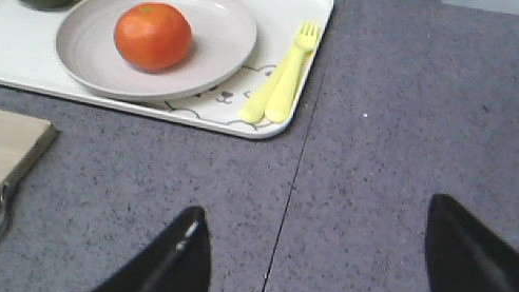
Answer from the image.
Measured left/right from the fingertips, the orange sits 6.1 inches left.
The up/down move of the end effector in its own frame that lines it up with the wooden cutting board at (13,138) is 4.4 inches down.
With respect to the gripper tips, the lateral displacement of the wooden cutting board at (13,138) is 10.0 inches left.
